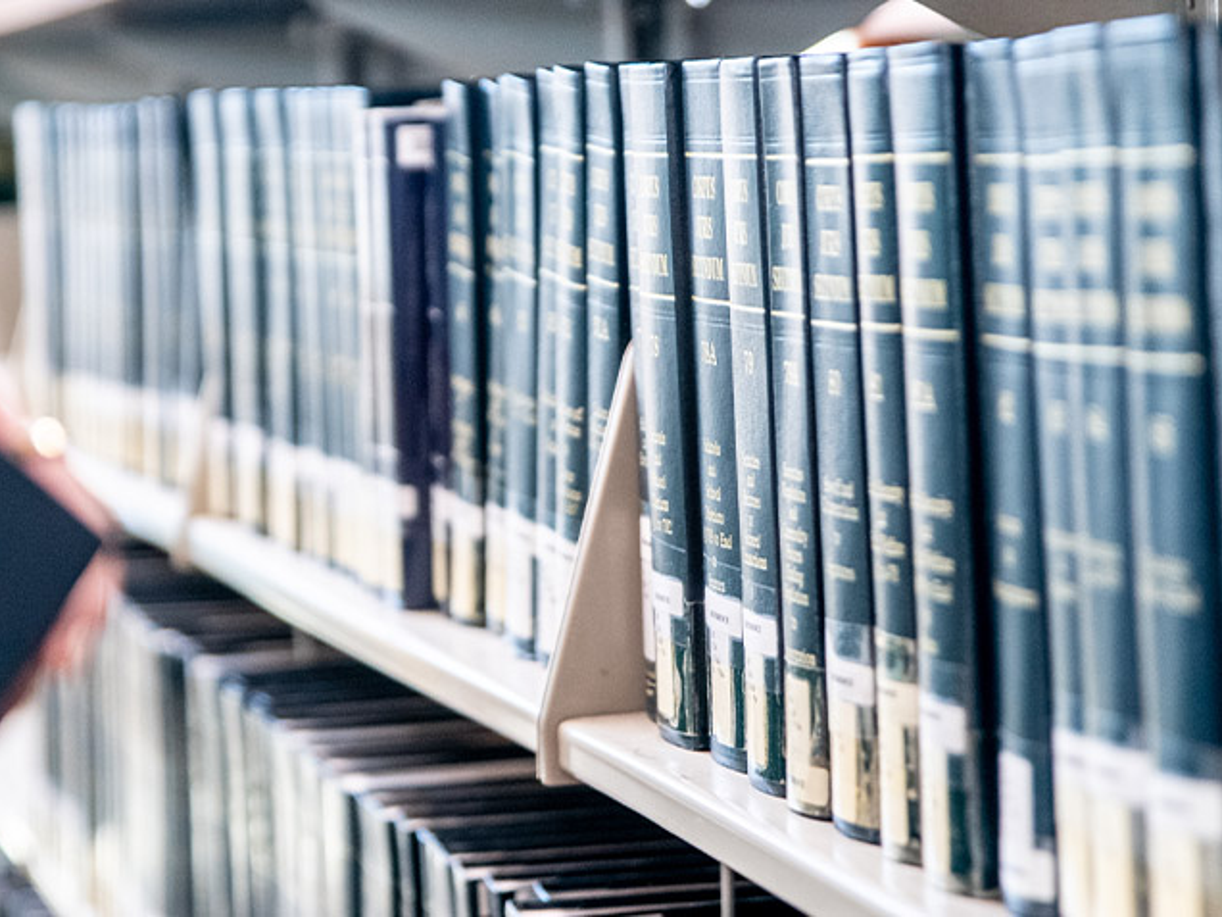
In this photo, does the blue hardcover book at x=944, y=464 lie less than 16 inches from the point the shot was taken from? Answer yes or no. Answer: No
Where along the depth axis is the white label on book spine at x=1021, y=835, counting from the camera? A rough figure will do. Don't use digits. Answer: Thirty-six inches
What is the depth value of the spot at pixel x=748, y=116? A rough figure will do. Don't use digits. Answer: Forty inches
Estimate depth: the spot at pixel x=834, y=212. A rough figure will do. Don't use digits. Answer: Thirty-eight inches
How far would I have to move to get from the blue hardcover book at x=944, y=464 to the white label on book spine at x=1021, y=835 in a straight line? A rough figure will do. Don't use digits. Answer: Four inches
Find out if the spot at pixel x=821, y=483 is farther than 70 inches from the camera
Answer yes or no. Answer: No
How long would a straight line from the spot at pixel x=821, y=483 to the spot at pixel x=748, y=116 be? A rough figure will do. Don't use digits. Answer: Five inches
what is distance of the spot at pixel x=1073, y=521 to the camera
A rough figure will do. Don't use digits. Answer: Thirty-five inches
